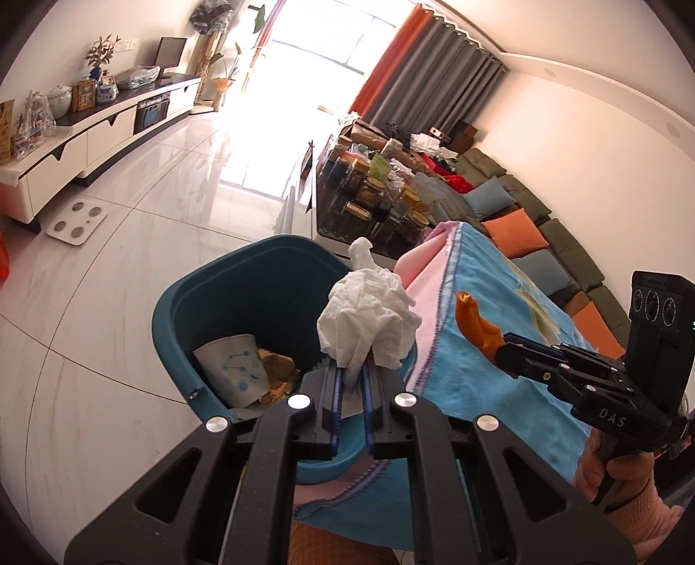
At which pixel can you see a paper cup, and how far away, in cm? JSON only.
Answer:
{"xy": [235, 370], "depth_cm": 22.8}

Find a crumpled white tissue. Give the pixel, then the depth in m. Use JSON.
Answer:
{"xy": [369, 324], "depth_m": 0.106}

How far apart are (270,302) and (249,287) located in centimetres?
3.8

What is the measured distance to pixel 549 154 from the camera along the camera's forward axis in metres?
1.826

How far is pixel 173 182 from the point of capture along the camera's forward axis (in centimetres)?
116.2

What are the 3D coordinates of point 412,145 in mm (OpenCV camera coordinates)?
(666, -1426, 2548)

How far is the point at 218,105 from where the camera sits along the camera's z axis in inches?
82.50

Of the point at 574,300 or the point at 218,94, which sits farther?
the point at 218,94

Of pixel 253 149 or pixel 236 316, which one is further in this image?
pixel 253 149

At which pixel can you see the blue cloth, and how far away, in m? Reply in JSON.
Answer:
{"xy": [463, 384], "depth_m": 0.159}

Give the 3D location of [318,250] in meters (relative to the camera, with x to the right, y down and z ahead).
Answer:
(-0.031, -0.029, 0.261)

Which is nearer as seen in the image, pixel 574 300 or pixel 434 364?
pixel 434 364

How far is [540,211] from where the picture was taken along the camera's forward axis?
1.734 meters

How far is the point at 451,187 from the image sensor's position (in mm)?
2255

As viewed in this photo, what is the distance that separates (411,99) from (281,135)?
5.711ft

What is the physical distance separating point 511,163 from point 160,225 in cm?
306.2

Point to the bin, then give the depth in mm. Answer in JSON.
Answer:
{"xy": [209, 287], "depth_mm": 197}

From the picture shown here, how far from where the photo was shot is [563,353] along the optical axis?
0.508 feet

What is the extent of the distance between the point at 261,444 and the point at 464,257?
1.048ft

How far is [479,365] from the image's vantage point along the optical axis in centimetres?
18.0

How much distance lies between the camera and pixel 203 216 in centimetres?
112.6
